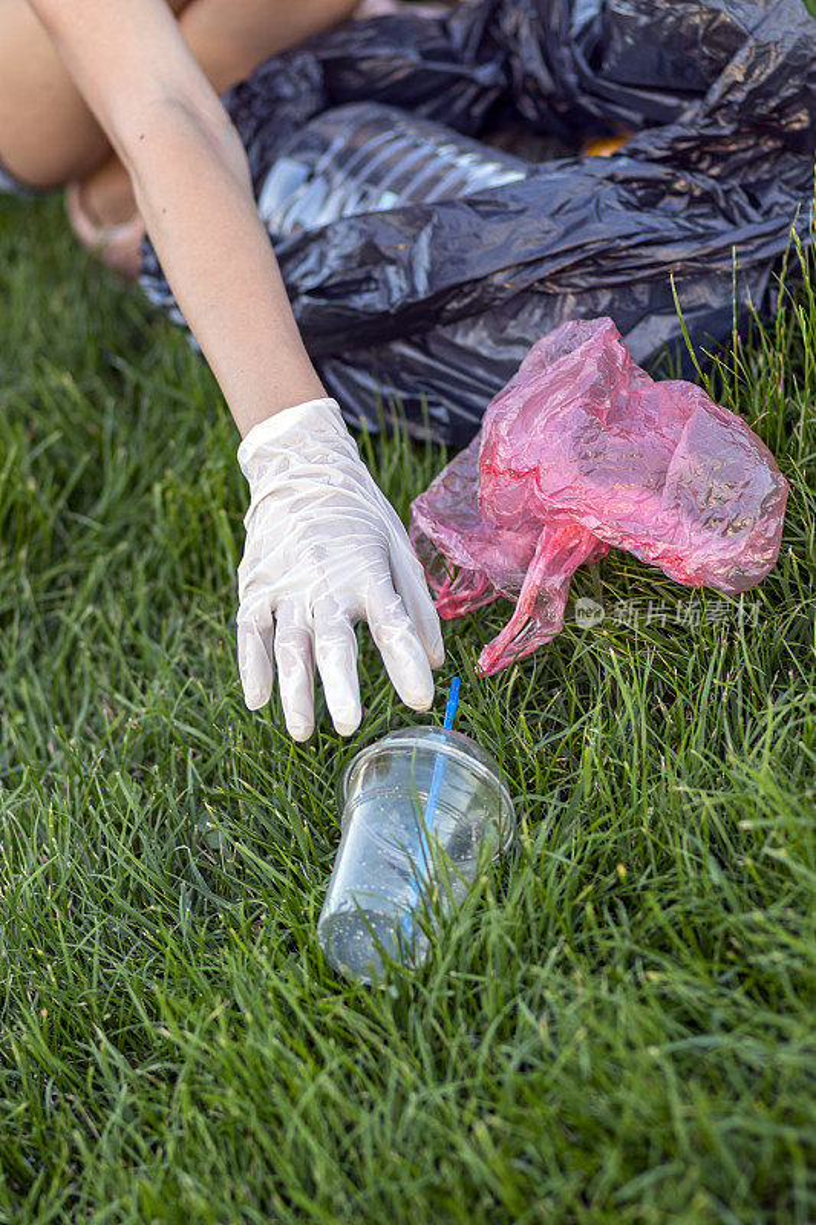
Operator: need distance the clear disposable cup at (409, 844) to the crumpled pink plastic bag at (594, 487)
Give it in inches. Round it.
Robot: 9 inches
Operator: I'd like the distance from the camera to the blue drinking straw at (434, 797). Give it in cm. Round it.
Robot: 81 centimetres
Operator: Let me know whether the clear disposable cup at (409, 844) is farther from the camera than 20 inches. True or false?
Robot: true
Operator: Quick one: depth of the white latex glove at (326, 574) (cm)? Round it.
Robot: 88 centimetres
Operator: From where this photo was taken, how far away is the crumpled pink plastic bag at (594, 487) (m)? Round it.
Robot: 0.88 metres
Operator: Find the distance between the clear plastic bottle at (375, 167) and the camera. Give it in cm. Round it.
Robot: 114 centimetres
